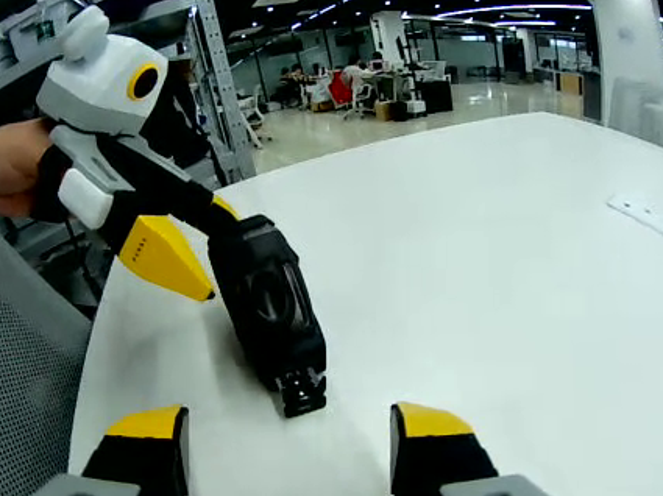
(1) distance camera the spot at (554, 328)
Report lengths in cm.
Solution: Roughly 18.5 cm.
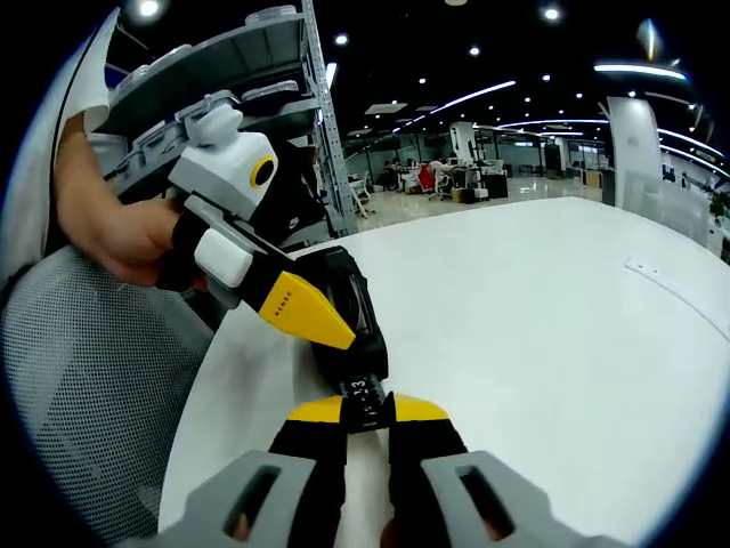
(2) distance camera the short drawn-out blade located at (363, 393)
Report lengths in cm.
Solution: Roughly 11.9 cm.
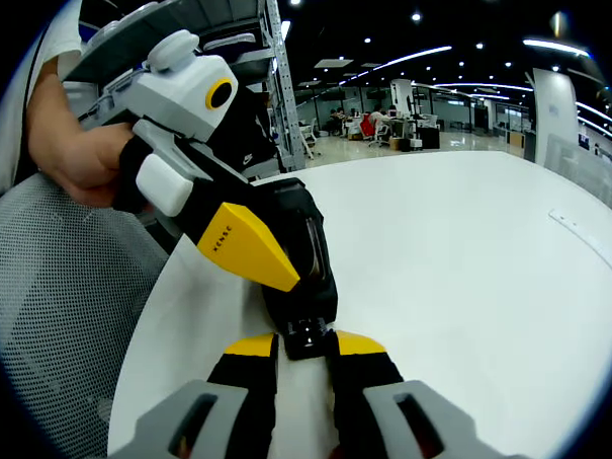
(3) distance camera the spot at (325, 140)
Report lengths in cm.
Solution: Roughly 550.8 cm.
